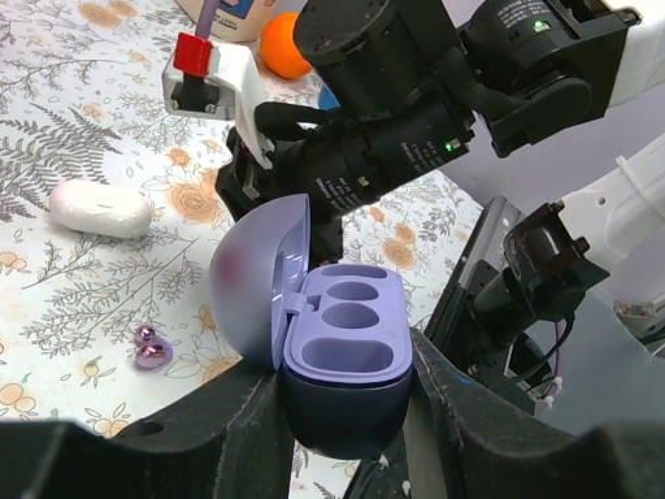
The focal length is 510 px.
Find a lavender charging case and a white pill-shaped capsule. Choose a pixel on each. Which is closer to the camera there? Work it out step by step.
Lavender charging case: at (329, 325), depth ≈ 11.8 cm
White pill-shaped capsule: at (86, 205), depth ≈ 35.1 cm
Comparison: 11.8 < 35.1
Closer: lavender charging case
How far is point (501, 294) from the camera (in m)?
0.517
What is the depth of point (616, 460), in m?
0.033
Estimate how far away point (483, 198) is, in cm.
79.3
